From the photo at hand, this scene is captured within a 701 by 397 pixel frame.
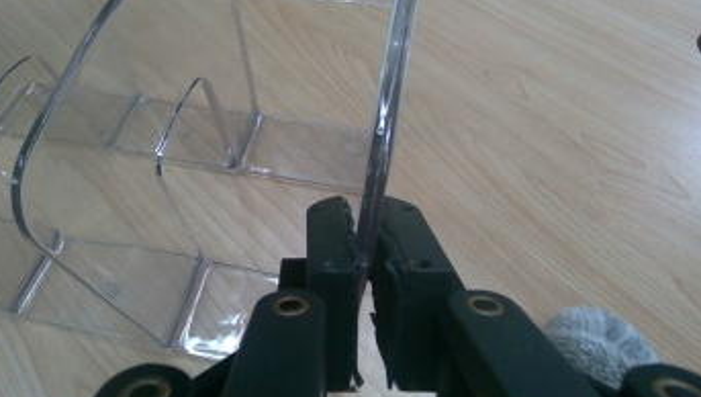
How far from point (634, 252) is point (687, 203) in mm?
46

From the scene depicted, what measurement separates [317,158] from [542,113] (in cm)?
13.9

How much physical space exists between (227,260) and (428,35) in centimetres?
20.5

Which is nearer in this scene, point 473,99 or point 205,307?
point 205,307

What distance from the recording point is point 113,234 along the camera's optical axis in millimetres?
223

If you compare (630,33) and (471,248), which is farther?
(630,33)

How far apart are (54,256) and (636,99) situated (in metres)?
0.34

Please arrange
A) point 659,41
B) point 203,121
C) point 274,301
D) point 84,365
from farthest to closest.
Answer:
point 659,41 → point 203,121 → point 84,365 → point 274,301

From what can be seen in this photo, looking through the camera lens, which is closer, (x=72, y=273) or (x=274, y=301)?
(x=274, y=301)

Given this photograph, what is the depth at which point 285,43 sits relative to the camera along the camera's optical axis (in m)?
0.30

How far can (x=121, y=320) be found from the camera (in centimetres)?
19.9

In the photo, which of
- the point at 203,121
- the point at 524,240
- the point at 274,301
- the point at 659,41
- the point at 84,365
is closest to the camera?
the point at 274,301

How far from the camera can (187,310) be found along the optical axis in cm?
20.3

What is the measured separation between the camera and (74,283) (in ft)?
0.69

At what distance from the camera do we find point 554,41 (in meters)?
0.31

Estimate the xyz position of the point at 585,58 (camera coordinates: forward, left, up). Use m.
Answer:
(0.303, -0.153, 0.092)

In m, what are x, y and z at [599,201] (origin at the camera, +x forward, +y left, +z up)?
(0.243, -0.131, -0.002)

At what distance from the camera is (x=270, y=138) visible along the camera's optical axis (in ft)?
0.85

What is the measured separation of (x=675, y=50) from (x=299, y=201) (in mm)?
271

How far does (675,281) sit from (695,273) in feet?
0.04

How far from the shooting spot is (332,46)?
304mm

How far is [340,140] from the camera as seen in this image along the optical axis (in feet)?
0.85

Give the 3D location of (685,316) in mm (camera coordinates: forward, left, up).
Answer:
(211, -152, -54)
